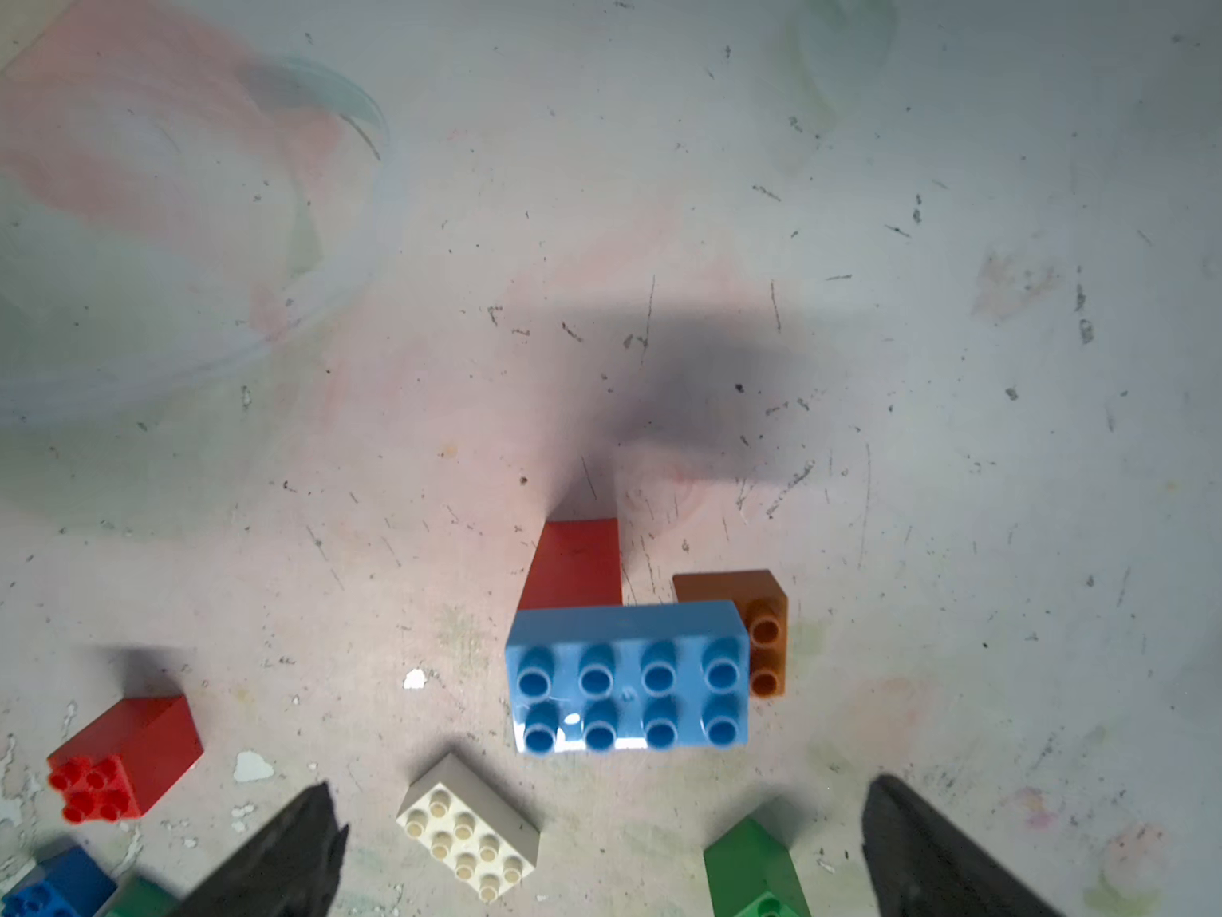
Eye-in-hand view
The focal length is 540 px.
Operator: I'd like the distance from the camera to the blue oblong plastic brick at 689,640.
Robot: 13.9 cm
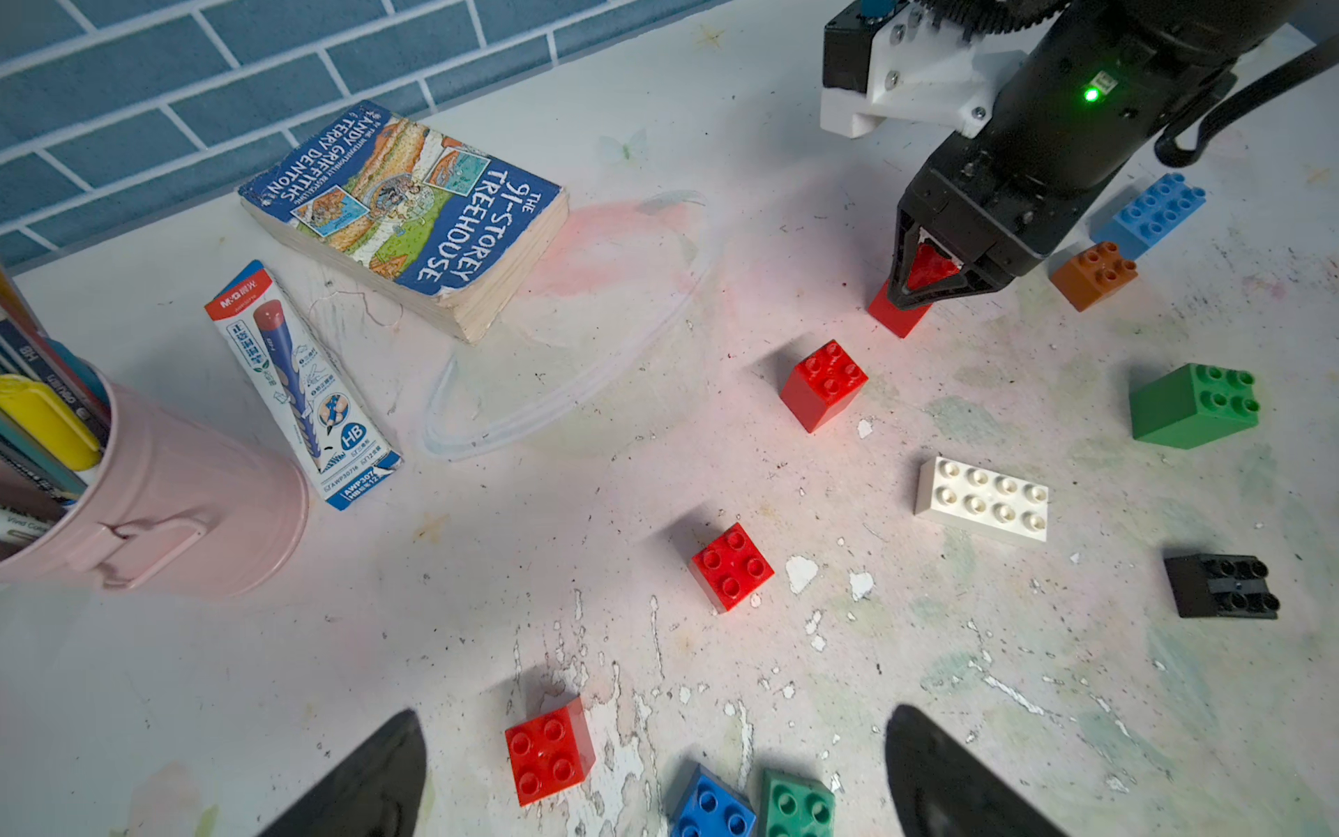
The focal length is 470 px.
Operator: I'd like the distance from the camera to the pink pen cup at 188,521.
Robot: 22.1 cm
